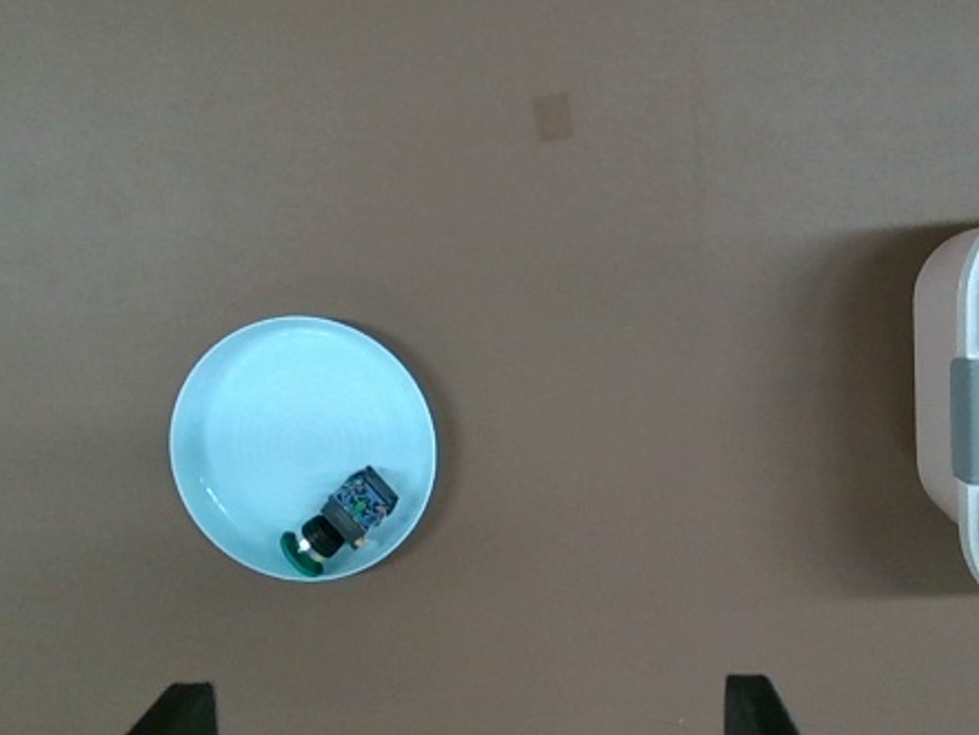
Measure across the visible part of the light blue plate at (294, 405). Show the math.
True size ≈ 18.5 cm
Edges: (172, 449), (436, 449)
Size in the image = 436 - 172 = 264 px
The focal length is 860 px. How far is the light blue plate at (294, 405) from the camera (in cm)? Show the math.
Distance from the camera = focal length * true size / size in the image = 860 * 18.5 / 264 = 60.3 cm
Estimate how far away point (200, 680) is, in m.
0.633
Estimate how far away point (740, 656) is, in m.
0.611
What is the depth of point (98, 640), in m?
0.633
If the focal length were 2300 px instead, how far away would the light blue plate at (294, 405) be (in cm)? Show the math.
Distance from the camera = focal length * true size / size in the image = 2300 * 18.5 / 264 = 161.2 cm
